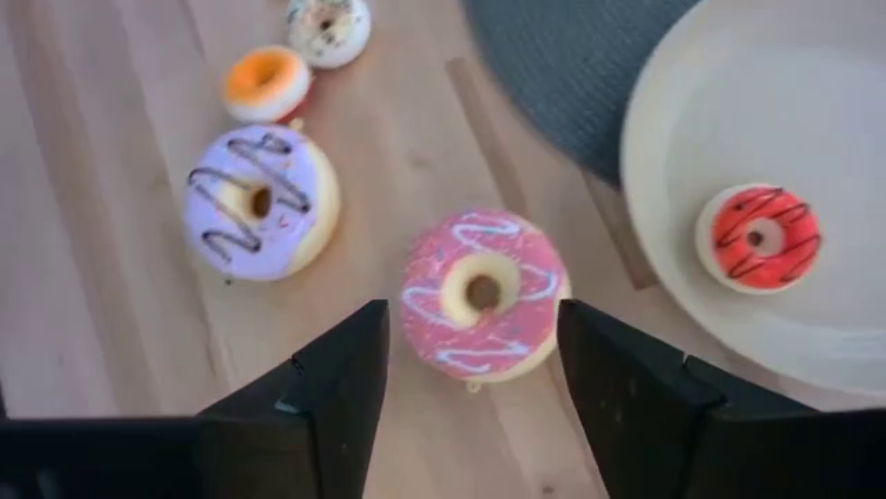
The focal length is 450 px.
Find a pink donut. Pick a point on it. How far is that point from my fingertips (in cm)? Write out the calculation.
Where the fingertips would meet: at (487, 327), depth ≈ 10.9 cm
Pink donut: at (482, 294), depth ≈ 22.0 cm
Forward = object depth - fingertip depth = 22.0 - 10.9 = 11.1 cm
Right of the fingertips ≈ 0.8 cm
Down from the fingertips ≈ 0.3 cm
Straight-line distance = √(forward² + right² + down²) = √(11.1² + 0.8² + 0.3²) = 11.1 cm
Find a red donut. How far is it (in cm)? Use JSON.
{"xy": [757, 237], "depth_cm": 19.9}
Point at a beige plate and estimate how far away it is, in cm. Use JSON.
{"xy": [665, 139], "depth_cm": 21.9}
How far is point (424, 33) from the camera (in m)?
0.26
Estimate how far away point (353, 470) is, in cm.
7.7
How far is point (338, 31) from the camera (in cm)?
24.7
